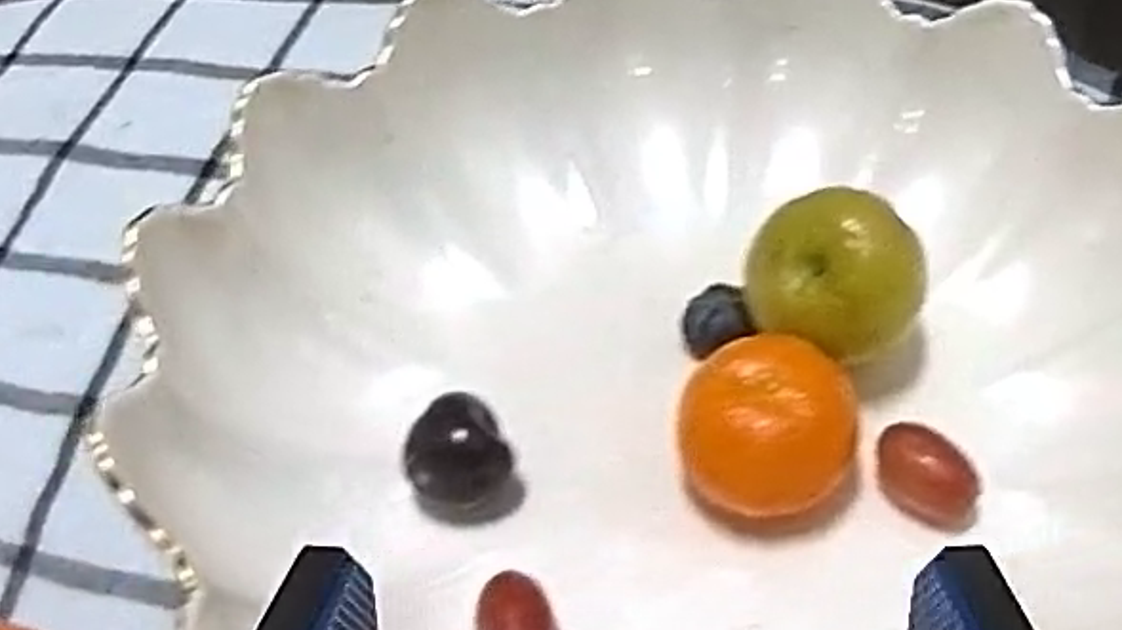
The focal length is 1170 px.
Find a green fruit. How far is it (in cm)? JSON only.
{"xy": [831, 269], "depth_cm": 28.9}
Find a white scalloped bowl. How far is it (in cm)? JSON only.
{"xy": [503, 208], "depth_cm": 35.5}
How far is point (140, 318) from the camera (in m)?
0.26
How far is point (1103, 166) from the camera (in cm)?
31.2
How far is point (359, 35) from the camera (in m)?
0.44
